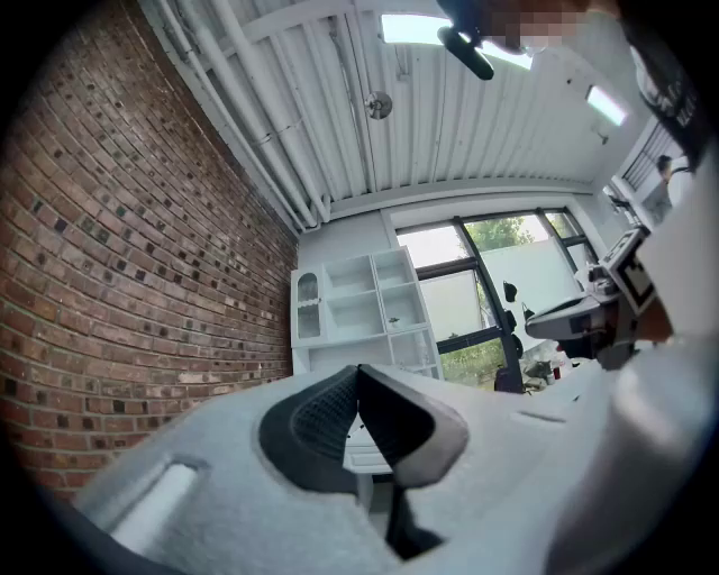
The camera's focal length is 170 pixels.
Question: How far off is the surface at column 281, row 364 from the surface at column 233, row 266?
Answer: Somewhere around 2.6ft.

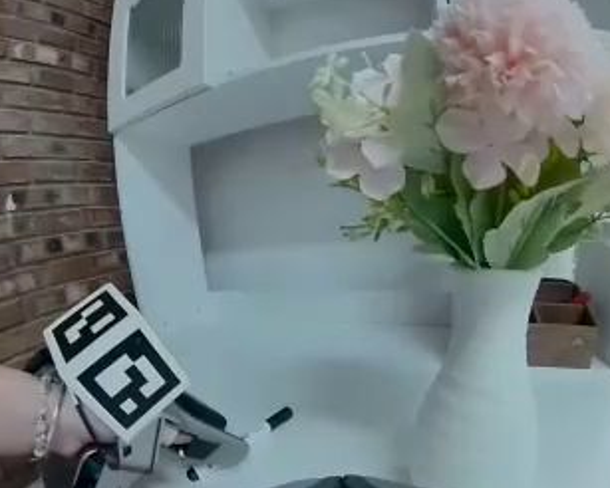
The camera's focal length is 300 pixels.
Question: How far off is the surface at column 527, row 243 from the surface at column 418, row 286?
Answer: Somewhere around 2.1ft.

